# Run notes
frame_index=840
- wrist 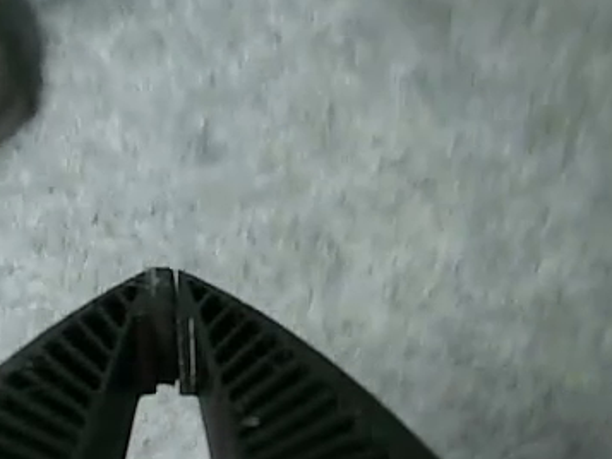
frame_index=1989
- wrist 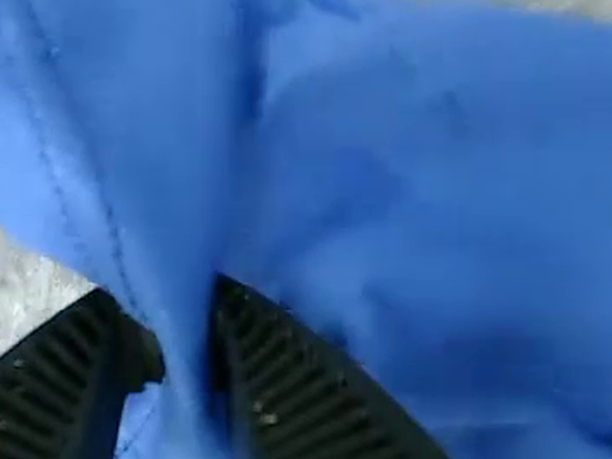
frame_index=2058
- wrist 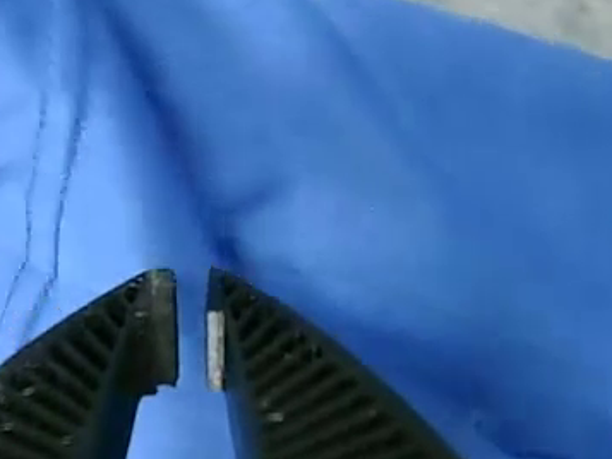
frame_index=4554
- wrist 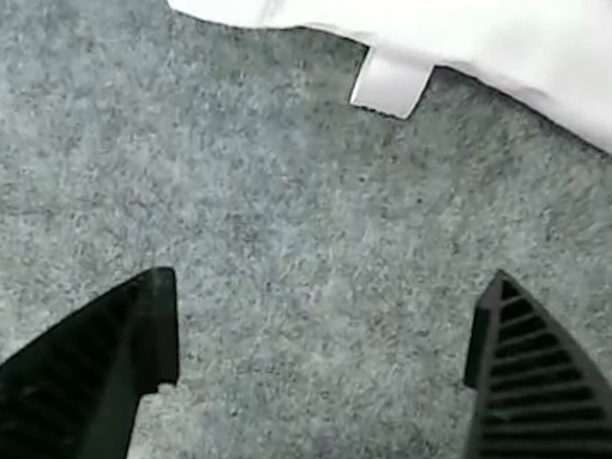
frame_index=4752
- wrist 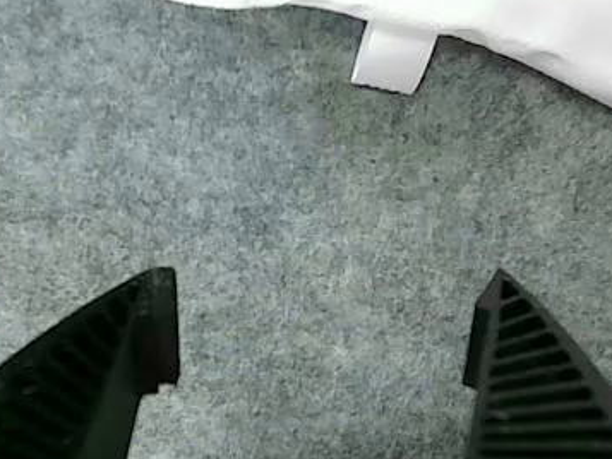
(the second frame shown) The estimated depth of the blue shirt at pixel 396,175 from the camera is 6.1 inches.
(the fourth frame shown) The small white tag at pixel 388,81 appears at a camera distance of 7.1 inches.
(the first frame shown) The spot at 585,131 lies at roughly 9.3 inches from the camera.
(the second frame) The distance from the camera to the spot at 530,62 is 6.0 inches.
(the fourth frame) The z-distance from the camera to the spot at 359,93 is 7.1 inches.
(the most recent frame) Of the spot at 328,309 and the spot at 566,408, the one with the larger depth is the spot at 328,309.
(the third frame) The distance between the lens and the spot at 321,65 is 5.9 inches.
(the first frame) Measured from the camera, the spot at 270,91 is 8.9 inches away.
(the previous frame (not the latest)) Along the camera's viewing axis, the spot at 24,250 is 7.3 inches out.
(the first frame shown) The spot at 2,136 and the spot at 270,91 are 3.1 inches apart.
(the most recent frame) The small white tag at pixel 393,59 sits 6.7 inches from the camera.
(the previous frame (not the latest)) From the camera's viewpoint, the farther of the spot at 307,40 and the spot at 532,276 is the spot at 532,276.
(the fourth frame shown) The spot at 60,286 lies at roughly 7.5 inches from the camera.
